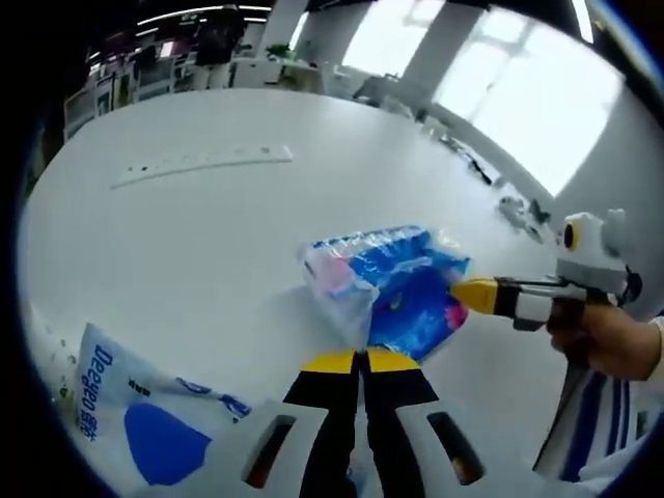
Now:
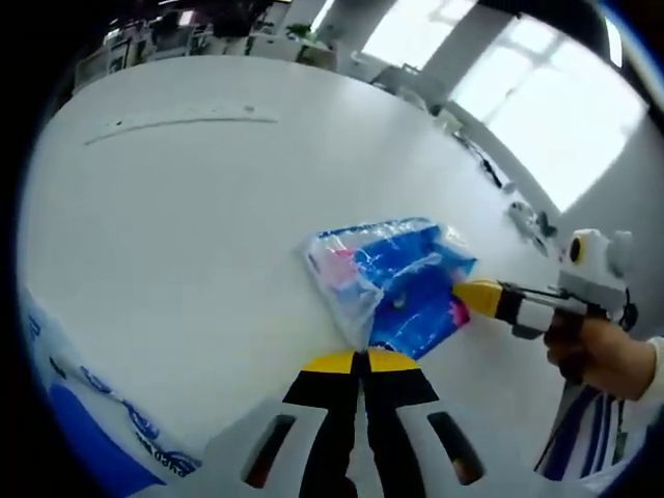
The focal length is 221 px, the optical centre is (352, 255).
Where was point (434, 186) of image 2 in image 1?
[427, 196]
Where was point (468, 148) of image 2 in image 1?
[456, 151]
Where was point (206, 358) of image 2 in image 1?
[283, 347]
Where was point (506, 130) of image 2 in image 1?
[491, 124]
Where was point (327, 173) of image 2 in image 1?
[341, 200]
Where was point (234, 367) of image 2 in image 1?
[304, 351]
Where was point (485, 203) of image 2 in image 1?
[475, 202]
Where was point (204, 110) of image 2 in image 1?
[223, 150]
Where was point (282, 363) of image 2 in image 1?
[337, 343]
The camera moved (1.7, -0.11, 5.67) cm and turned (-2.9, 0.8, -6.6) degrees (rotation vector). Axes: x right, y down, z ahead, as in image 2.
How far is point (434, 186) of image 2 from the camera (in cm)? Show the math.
Match in image 1: (427, 196)
Lens distortion: too large to triangulate
Estimated depth ≈ 32.2 cm
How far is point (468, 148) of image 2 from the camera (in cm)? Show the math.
Match in image 1: (456, 151)
Lens distortion: too large to triangulate
Estimated depth ≈ 84.4 cm
